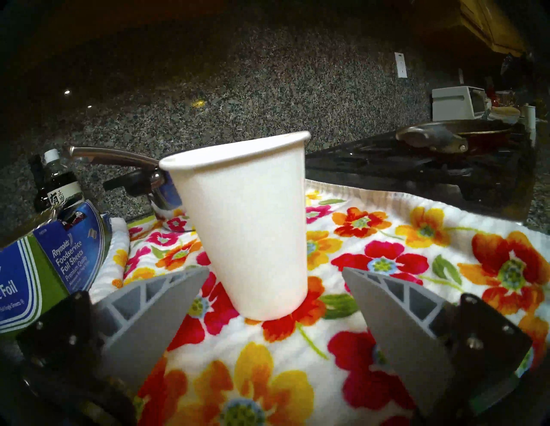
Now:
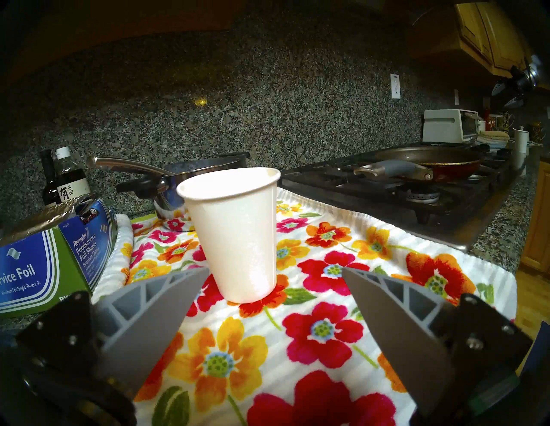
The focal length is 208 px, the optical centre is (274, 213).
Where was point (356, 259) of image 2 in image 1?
[406, 249]
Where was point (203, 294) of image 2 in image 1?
[211, 309]
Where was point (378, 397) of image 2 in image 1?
out of view
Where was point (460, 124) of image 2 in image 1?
[470, 101]
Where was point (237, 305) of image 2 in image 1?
[259, 324]
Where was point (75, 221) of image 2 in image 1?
[55, 226]
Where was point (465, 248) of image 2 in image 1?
[523, 225]
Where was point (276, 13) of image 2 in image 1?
out of view
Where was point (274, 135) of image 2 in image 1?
[279, 122]
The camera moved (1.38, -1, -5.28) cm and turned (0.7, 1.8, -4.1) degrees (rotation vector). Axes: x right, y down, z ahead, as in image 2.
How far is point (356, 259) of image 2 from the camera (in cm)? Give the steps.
Match in image 1: (406, 249)
Lens distortion: too large to triangulate
Depth by eye ~ 22.0 cm
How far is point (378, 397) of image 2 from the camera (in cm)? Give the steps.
Match in image 1: out of view, so can't triangulate
Depth by eye ~ 9.4 cm
